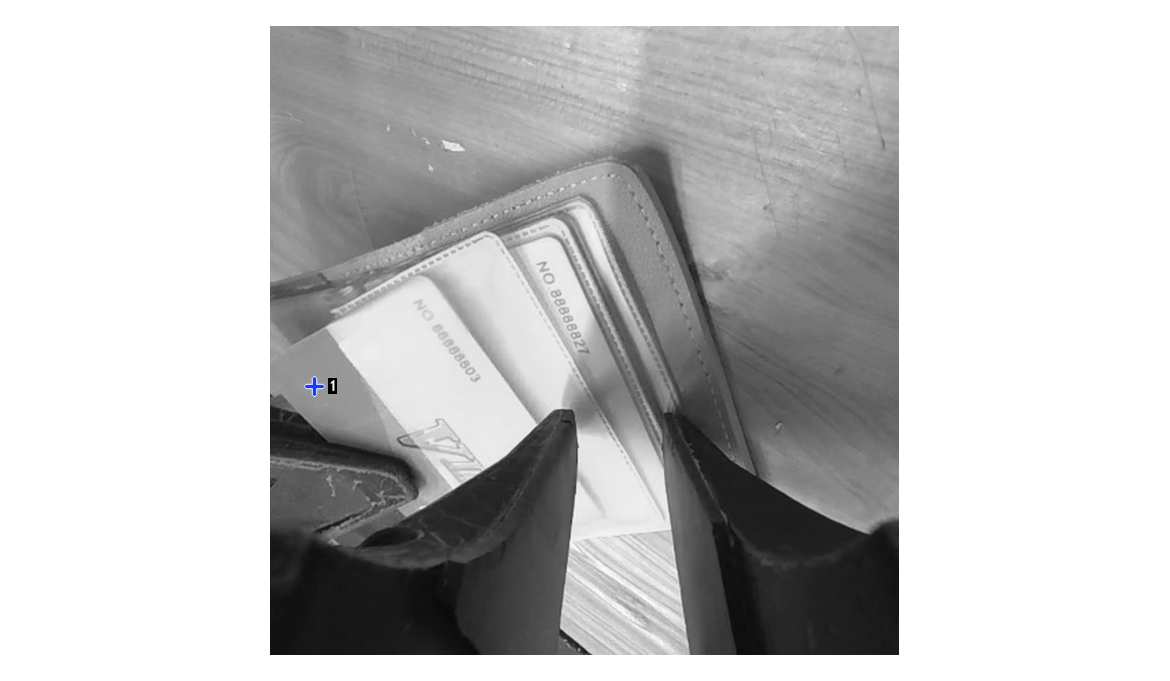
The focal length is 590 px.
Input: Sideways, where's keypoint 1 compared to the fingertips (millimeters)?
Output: left 82
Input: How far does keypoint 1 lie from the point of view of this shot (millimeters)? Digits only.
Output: 154
